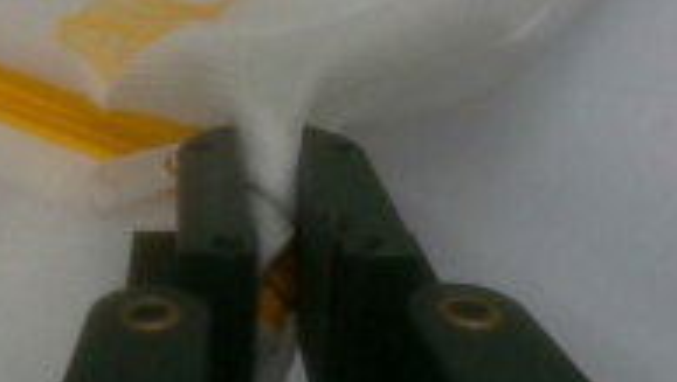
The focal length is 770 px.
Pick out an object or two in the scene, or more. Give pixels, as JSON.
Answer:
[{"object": "pillowcase", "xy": [222, 92]}]

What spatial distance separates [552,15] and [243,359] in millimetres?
158

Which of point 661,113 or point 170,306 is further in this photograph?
point 661,113

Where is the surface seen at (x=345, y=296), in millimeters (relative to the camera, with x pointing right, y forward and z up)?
(0, 78, -10)

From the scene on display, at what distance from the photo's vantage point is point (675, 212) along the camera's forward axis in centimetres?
19.0

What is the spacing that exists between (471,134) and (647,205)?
0.135 feet

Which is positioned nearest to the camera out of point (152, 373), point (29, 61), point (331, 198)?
point (152, 373)

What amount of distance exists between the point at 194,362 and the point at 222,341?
1.4 centimetres

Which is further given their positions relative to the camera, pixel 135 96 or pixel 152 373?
pixel 135 96

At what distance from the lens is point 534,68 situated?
0.202 metres

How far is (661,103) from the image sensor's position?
0.204 m

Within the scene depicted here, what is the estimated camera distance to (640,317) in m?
0.177

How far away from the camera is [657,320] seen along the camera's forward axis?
0.581 feet

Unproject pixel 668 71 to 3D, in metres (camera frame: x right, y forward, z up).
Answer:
(0.081, 0.209, 0.031)

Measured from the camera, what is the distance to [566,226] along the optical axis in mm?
183

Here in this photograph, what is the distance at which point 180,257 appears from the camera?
7.7 centimetres

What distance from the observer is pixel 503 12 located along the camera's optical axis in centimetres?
20.0
